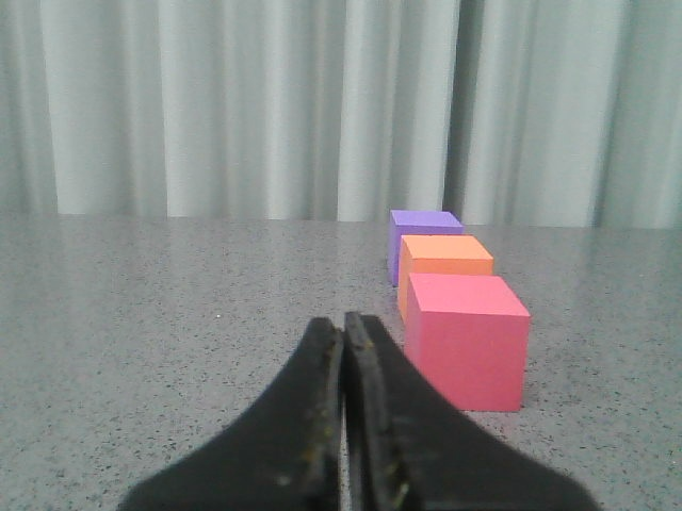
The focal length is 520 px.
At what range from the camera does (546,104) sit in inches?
28.36

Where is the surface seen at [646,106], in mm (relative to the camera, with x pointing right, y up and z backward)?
(420, 173, -728)

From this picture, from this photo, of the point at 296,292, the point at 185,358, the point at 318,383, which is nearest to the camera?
the point at 318,383

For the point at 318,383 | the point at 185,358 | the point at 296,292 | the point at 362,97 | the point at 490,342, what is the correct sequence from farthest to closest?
1. the point at 362,97
2. the point at 296,292
3. the point at 185,358
4. the point at 490,342
5. the point at 318,383

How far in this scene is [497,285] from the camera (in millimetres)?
324

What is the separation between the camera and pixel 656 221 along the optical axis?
75.8cm

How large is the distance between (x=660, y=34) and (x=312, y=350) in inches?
30.89

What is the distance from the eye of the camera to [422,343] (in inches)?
11.46

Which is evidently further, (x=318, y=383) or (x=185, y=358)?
(x=185, y=358)

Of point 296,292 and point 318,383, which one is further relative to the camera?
point 296,292

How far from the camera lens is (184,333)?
1.243 feet

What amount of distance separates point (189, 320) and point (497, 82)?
50.2cm

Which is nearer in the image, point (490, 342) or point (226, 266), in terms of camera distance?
point (490, 342)

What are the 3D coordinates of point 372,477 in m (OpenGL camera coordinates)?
(0.004, -0.035, -0.076)

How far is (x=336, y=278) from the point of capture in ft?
1.647

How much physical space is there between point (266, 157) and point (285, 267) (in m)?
0.227

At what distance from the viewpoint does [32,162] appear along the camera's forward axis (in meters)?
0.721

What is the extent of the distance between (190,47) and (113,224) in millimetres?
244

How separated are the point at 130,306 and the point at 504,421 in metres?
0.295

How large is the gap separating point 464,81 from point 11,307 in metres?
0.578

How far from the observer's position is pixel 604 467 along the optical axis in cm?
25.7

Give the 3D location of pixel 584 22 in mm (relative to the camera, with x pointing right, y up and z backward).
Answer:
(312, 269, -677)

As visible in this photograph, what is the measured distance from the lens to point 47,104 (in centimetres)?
67.3
